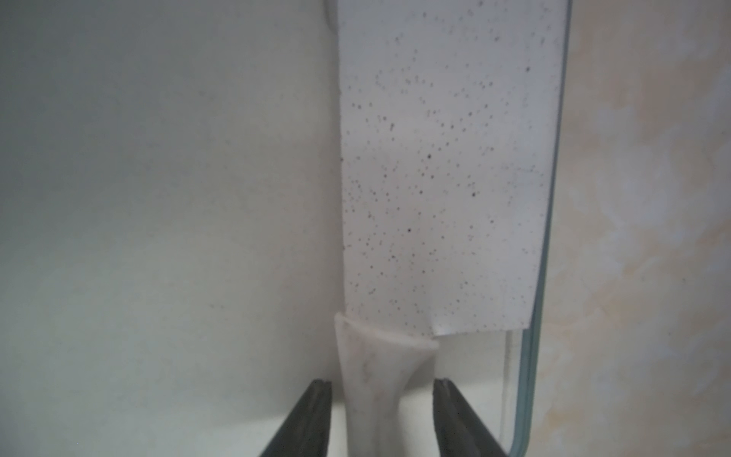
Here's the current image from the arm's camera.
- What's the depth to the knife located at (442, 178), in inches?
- 3.3 inches
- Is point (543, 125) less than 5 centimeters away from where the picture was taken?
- no
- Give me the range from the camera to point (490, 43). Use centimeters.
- 7.9 centimeters
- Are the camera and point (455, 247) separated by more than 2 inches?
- yes
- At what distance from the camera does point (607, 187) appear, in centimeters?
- 9.6 centimeters
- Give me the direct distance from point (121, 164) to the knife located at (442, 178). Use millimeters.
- 96 millimeters
